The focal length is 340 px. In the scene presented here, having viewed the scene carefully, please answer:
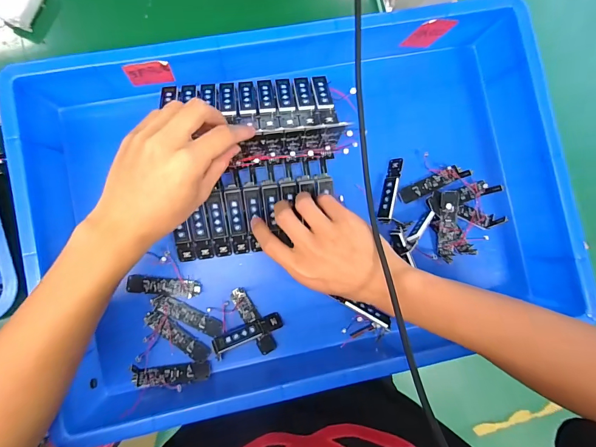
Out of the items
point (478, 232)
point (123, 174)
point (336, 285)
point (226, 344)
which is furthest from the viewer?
point (478, 232)

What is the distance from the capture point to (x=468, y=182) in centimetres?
41.5

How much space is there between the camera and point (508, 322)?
290 millimetres

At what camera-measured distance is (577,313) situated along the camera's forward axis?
0.371 metres

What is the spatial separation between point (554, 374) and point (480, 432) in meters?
1.160

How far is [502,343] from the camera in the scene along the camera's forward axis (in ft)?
0.937

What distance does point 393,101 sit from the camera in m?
0.412

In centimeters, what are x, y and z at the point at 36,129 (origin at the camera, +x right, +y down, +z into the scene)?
(-26.7, -9.6, 33.7)

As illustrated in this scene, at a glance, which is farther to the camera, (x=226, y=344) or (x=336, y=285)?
(x=226, y=344)

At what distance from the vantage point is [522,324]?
0.940 feet

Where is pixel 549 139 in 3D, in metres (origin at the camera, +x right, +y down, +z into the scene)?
(0.267, -0.090, 0.364)

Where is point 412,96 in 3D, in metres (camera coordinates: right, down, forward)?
(0.141, -0.157, 0.416)

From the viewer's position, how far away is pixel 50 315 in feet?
0.807

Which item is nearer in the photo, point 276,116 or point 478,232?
point 276,116

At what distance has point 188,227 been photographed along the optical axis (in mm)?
370

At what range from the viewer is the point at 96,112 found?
42.2 centimetres

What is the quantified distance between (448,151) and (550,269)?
0.176m

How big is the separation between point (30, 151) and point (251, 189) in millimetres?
218

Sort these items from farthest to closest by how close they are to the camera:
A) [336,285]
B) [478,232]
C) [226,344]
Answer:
1. [478,232]
2. [226,344]
3. [336,285]

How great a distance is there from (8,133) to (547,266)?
1.905ft

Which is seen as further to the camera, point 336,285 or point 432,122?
point 432,122

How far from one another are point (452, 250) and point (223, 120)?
0.300m

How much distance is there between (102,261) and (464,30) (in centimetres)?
47.9
